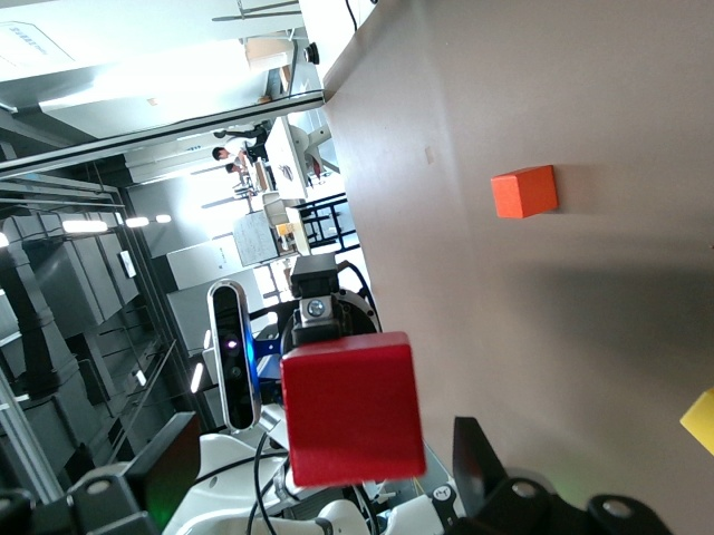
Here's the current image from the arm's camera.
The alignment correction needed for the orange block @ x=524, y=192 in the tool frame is 7.7 inches right and 4.2 inches up.
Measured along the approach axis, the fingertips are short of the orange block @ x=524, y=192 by 12.7 inches.
